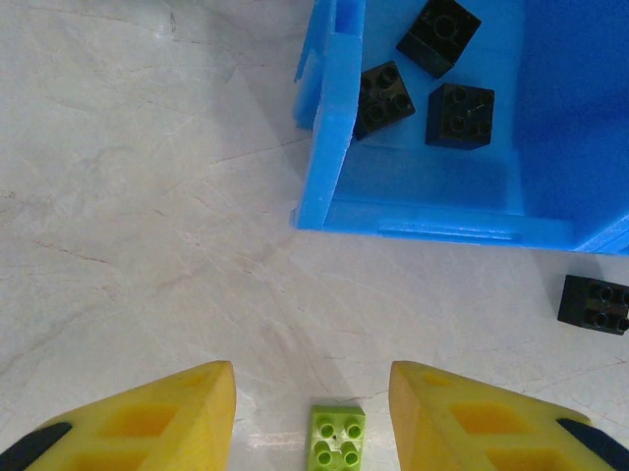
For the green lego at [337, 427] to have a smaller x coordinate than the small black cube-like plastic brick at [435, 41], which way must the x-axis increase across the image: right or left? Right
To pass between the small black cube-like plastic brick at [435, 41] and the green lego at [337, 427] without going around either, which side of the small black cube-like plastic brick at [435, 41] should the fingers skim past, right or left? Left
